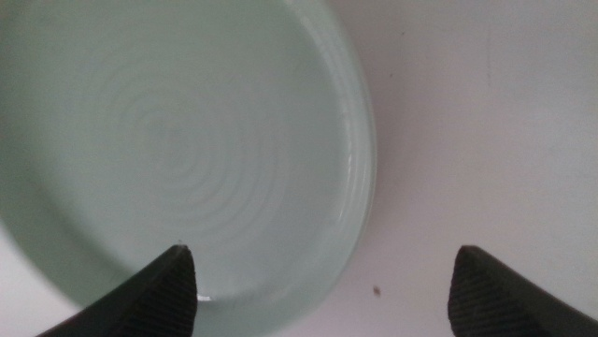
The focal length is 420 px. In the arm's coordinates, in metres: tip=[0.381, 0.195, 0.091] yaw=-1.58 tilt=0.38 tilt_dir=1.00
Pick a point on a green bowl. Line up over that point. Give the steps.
Green bowl: at (177, 150)
Where the gripper would land: (368, 215)
Error right in the picture ≈ -0.092 m
Error up in the picture ≈ 0.026 m
Picture right, in the arm's axes = (cos(yaw), sin(yaw)) = (cos(-1.58), sin(-1.58)) = (-0.009, -1.000)
Picture up, in the arm's axes = (-sin(yaw), cos(yaw)) = (1.000, -0.009)
Move = error right × picture right + error up × picture up = -0.092 × (-0.009, -1.000) + 0.026 × (1.000, -0.009) = (0.027, 0.092) m
Goal = tip + move = (0.381, 0.195) + (0.027, 0.092) = (0.408, 0.287) m
Distance to move = √(0.027² + 0.092²) = 0.096 m
Lined up before moving (within 0.02 m)? 0.096 ≥ 0.02, so no
